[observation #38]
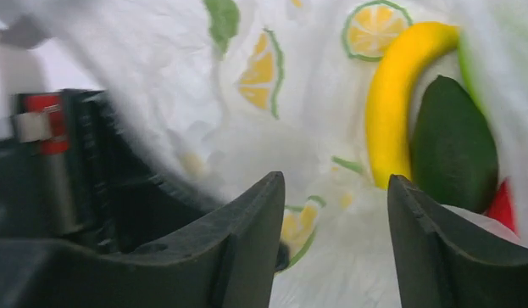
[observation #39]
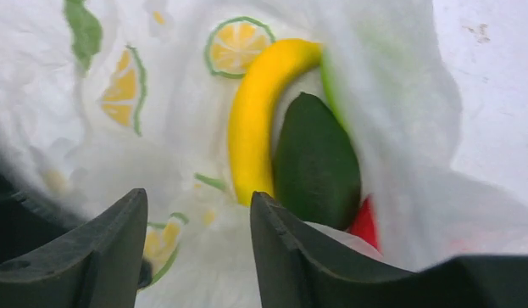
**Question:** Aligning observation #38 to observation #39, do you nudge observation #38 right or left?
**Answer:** Left.

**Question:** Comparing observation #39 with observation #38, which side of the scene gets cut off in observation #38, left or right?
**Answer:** Right.

